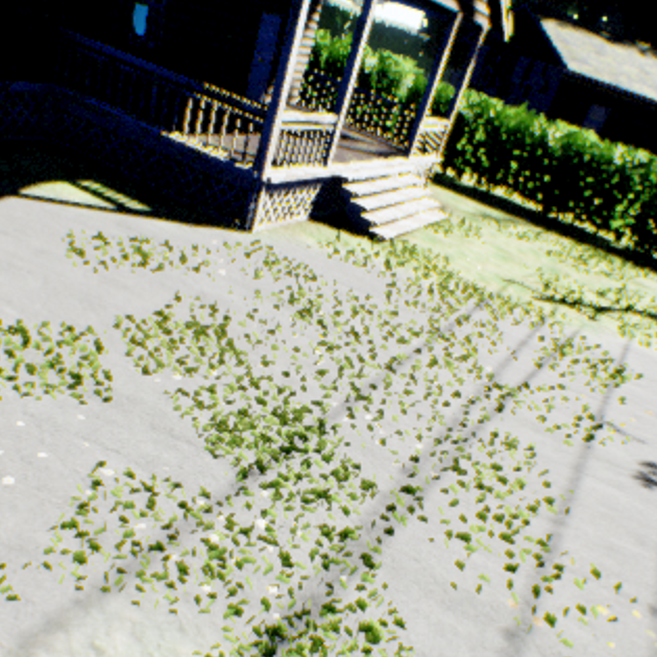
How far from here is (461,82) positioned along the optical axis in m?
20.2

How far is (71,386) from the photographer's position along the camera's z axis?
21.4ft

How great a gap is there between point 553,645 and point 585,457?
3.69 m

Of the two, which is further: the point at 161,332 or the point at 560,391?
the point at 560,391

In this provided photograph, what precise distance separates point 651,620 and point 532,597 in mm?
1216

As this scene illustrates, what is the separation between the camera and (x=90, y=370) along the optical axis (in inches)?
274

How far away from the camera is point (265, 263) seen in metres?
11.4

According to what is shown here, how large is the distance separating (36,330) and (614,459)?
23.9 ft

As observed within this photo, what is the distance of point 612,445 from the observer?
9063mm

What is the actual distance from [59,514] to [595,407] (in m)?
7.98

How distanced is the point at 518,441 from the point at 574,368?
144 inches

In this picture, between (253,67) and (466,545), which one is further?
(253,67)

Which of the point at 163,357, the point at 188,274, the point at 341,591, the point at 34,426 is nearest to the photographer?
the point at 341,591

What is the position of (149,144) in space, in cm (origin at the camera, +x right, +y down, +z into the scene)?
(-340, -333, 1326)

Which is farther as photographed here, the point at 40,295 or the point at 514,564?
the point at 40,295

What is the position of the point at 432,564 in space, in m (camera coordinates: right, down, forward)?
(0.93, 2.11, 5.70)

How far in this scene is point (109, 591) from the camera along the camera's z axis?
14.5 ft

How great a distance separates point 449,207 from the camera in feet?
67.7

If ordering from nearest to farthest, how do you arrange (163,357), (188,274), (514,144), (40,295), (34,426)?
(34,426) < (163,357) < (40,295) < (188,274) < (514,144)

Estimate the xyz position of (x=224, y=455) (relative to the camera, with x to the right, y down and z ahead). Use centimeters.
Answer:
(-100, 124, 622)

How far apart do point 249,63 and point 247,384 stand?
14.2 meters

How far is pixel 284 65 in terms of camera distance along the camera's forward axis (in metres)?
11.6

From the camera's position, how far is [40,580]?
433cm
